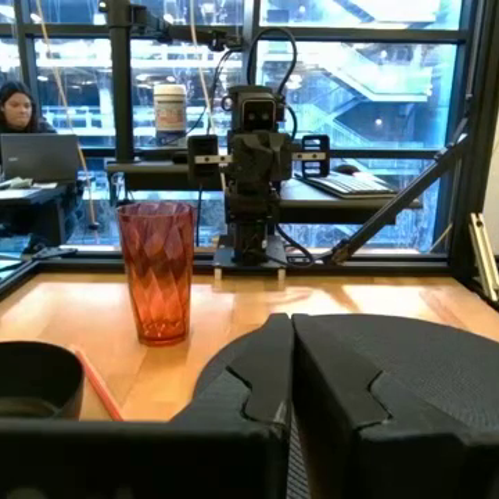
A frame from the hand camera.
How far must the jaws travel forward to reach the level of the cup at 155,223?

37.4 cm

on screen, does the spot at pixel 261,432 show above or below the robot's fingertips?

Below

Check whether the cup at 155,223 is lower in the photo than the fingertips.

No

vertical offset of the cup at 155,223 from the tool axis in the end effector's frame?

Down: 8.1 cm

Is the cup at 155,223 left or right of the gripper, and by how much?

Left: 10.9 cm

